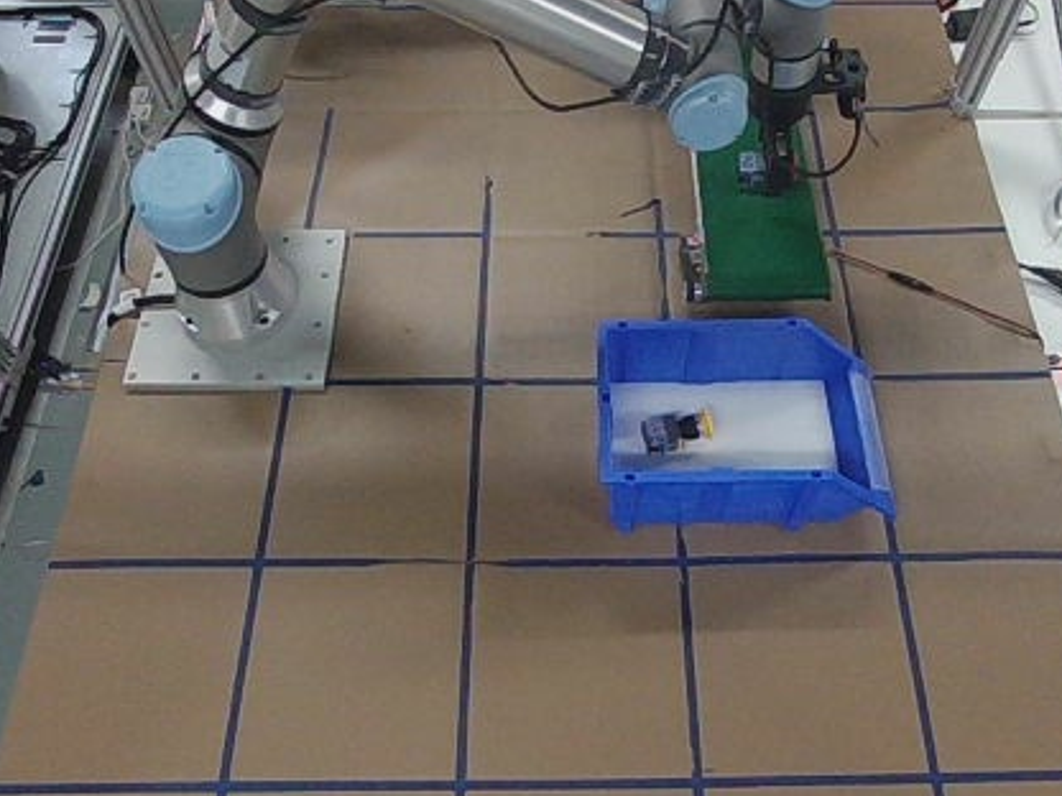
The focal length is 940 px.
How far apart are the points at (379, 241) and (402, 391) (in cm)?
24.8
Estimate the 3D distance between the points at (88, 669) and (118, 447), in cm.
27.2
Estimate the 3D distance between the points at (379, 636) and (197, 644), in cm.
19.5
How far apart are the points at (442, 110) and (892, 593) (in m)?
0.94
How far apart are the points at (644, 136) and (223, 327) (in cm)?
65.9
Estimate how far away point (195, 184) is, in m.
1.03
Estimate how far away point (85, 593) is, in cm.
105.0
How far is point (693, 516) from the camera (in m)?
1.07
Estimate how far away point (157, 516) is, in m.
1.09
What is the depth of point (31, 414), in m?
2.08
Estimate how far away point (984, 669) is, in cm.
99.7
